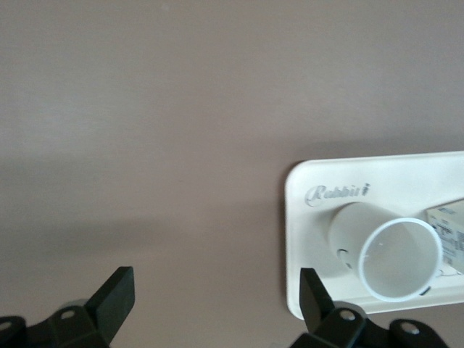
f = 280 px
If the robot picked up the cup @ x=391, y=255, it would carry it to the tray @ x=299, y=217 by moving it to the left in the frame.
Since the milk @ x=449, y=233 won't move, the tray @ x=299, y=217 must go to the right in the image to meet it.
